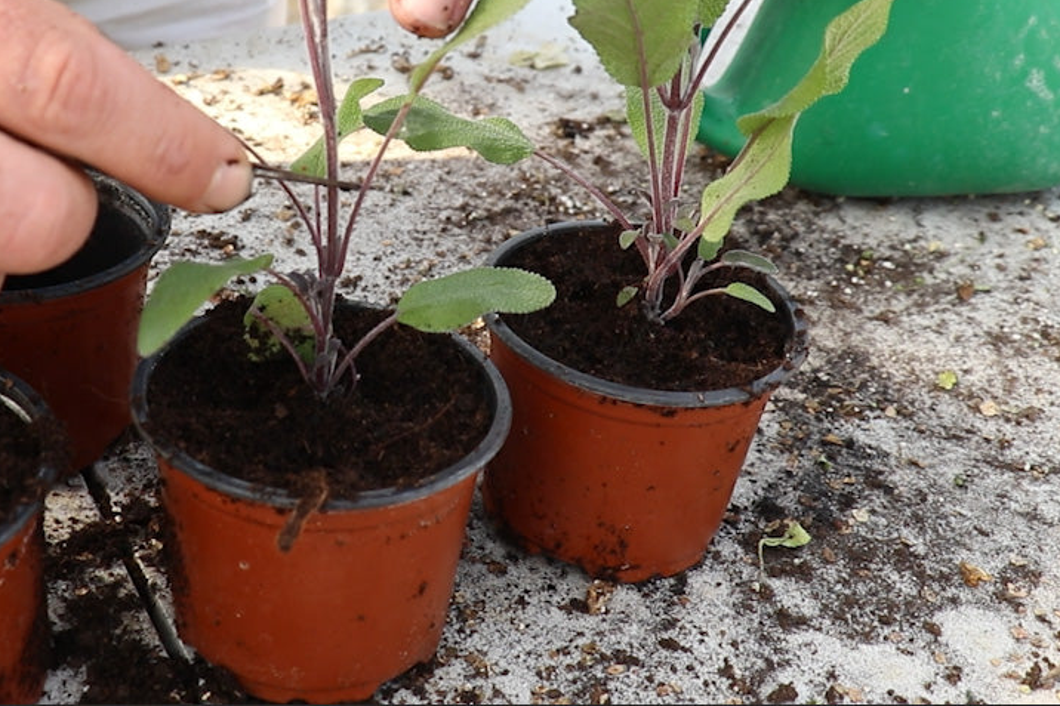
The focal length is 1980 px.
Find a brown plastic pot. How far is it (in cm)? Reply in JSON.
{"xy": [621, 452], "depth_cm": 62.9}
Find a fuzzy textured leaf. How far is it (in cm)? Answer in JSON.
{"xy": [785, 114], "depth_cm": 60.3}
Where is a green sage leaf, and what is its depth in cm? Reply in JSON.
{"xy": [631, 5], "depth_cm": 56.6}
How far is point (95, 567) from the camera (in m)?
0.640
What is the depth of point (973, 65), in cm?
83.4
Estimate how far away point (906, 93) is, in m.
0.839
